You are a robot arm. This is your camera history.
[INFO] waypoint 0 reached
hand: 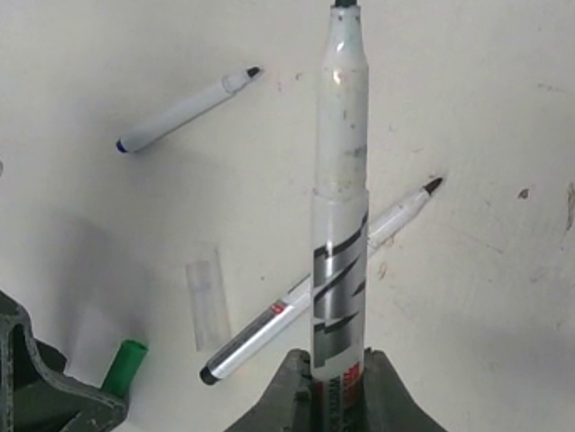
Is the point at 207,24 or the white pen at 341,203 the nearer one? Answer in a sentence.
Looking at the point at 207,24 and the white pen at 341,203, what sits nearer the lens is the white pen at 341,203.
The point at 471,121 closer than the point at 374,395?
no
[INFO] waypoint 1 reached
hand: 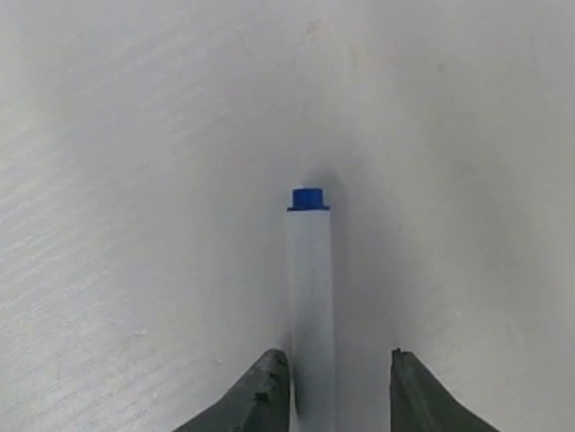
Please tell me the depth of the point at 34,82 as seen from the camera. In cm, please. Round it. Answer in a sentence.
The depth of the point at 34,82 is 15 centimeters.
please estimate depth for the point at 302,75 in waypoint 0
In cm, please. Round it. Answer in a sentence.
The distance from the camera to the point at 302,75 in waypoint 0 is 28 centimeters.
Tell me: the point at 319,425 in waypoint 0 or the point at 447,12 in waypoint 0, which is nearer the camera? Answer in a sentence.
Out of the point at 319,425 in waypoint 0 and the point at 447,12 in waypoint 0, closest to the camera is the point at 319,425 in waypoint 0.
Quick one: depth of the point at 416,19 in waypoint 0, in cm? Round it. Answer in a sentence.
The point at 416,19 in waypoint 0 lies at roughly 25 centimeters from the camera.
